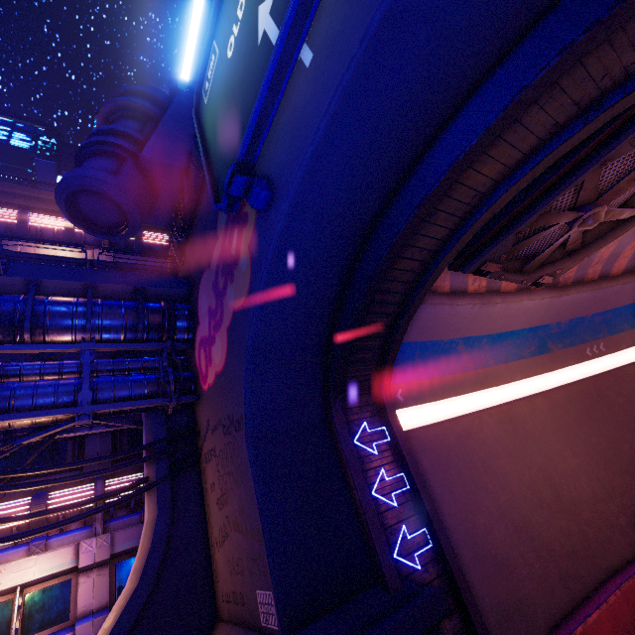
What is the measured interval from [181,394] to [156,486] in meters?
2.96

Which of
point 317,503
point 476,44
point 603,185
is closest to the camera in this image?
point 476,44

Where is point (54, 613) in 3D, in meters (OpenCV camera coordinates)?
(-8.47, 9.52, 10.20)

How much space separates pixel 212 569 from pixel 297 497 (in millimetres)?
4756

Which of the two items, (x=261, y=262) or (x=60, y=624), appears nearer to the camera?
(x=261, y=262)

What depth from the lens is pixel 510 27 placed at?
5.06 metres

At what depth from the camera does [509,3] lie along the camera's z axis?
476cm

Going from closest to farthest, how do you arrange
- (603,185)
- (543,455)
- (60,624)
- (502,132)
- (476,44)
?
(476,44) → (502,132) → (603,185) → (60,624) → (543,455)

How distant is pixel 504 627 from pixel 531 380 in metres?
10.2

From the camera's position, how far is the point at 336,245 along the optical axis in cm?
792

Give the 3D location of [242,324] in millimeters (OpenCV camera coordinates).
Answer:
(-1956, 194, 8289)

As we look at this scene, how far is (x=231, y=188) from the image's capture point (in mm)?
6945

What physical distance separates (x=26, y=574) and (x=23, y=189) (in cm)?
2070

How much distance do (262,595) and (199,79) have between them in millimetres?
14007

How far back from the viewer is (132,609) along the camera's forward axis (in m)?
8.30

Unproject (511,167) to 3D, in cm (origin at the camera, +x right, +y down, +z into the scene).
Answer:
(438, -340, 718)

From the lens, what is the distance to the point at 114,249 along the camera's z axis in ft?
40.8

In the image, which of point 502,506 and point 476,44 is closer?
point 476,44

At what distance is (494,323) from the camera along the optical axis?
1341 centimetres

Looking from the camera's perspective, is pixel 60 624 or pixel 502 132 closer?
pixel 502 132

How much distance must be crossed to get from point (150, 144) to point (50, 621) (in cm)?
1648

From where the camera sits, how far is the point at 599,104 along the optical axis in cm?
607

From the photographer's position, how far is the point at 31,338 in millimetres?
9906
